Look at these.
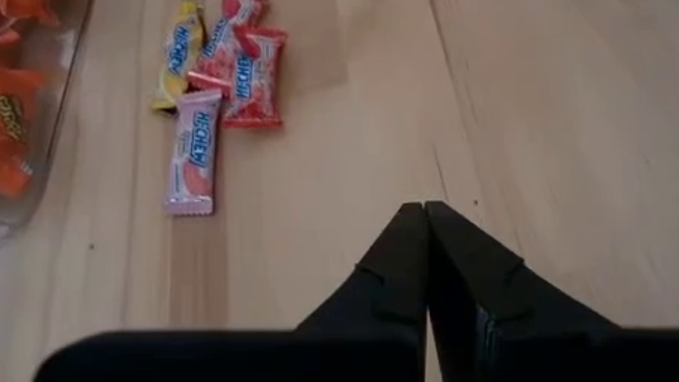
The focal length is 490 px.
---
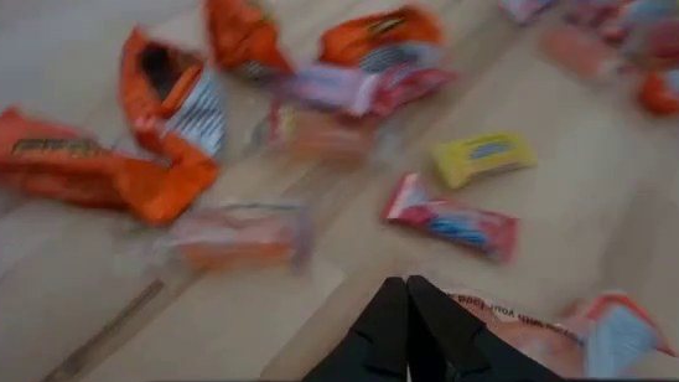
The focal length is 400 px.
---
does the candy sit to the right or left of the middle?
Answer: right
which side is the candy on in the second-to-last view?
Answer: left
